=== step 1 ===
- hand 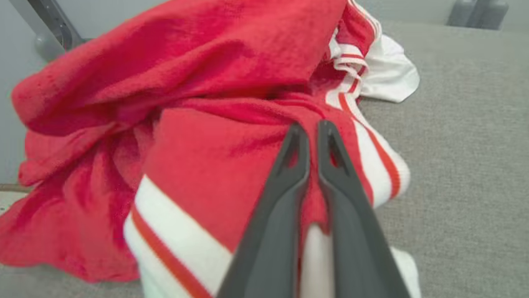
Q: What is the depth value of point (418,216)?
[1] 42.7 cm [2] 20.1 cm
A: 2
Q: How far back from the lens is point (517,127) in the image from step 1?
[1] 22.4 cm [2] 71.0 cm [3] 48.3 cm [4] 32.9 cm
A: 1
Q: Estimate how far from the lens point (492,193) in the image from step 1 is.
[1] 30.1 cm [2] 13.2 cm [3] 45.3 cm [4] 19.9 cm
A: 4
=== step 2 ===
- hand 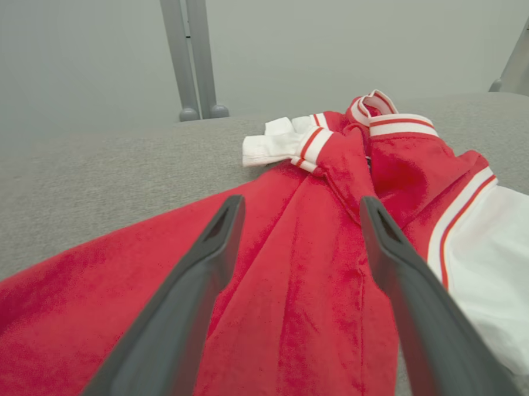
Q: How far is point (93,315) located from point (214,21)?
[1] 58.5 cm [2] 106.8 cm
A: 1
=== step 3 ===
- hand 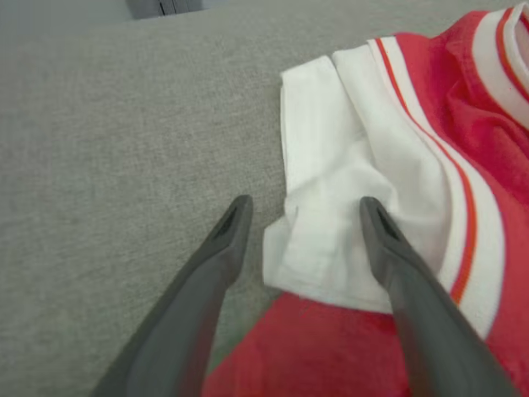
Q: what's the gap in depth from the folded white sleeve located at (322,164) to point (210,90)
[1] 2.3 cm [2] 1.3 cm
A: 1
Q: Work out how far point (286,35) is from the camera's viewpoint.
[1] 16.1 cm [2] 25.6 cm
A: 1
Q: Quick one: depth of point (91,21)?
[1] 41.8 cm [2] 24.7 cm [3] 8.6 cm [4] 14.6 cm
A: 1
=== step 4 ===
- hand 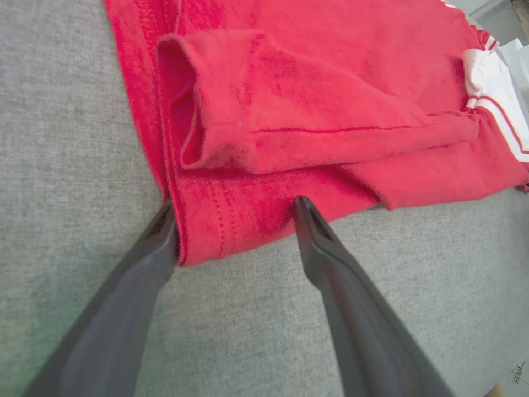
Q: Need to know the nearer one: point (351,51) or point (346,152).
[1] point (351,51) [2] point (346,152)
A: 2
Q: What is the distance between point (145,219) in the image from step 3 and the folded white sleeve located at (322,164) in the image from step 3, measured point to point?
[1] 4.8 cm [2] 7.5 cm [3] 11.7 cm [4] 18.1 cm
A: 2
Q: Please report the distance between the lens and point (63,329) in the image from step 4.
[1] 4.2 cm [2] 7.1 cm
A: 2
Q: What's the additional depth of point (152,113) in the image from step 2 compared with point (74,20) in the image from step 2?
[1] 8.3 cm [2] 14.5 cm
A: 2
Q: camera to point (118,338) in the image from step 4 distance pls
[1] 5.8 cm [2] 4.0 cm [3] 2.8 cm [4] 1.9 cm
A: 1
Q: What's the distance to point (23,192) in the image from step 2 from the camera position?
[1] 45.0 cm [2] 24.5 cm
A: 2
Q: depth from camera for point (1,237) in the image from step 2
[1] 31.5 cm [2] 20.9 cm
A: 2
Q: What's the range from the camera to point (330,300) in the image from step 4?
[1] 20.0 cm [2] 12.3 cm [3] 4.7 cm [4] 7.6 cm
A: 4
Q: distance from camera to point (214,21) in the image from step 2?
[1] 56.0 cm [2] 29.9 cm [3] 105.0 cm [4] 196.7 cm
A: 1
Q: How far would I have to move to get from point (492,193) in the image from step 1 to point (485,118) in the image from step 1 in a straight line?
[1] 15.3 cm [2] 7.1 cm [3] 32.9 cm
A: 2
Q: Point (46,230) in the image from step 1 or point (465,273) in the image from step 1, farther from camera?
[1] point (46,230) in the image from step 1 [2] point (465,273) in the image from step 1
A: 1
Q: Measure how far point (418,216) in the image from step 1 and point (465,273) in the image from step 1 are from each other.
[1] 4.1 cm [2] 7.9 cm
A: 1
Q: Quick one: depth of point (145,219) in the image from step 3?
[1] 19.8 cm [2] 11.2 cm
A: 2
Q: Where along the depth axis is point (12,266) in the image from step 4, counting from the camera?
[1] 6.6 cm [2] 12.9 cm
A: 1
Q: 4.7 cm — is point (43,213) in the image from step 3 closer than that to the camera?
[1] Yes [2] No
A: 2
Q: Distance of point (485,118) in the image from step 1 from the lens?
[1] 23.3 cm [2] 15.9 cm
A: 1
